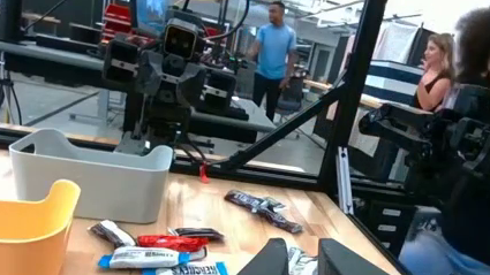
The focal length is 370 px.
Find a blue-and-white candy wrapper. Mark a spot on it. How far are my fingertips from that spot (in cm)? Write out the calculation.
Where the fingertips would meet: at (304, 253), depth: about 11.0 cm
Blue-and-white candy wrapper: at (198, 270), depth: about 40.1 cm
Forward = object depth - fingertip depth = 40.1 - 11.0 = 29.1 cm
Right of the fingertips: about -8.6 cm
Down from the fingertips: about 7.0 cm
Total distance = sqrt(forward^2 + right^2 + down^2) = sqrt(29.1^2 + (-8.6)^2 + 7.0^2) = 31.1 cm
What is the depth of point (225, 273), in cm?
40.8
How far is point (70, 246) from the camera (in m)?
0.399
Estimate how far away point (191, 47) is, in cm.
54.0
